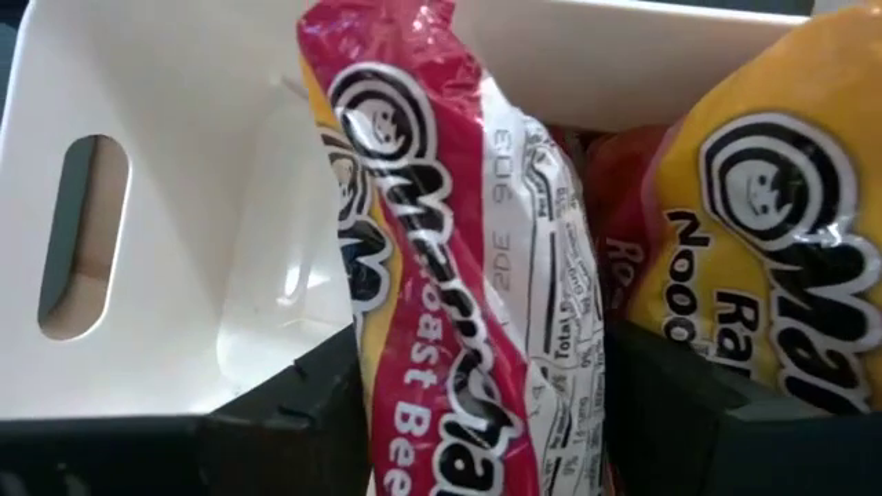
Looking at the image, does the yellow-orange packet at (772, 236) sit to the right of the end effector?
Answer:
Yes.
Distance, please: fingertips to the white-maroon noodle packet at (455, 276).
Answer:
47 millimeters from the fingertips.
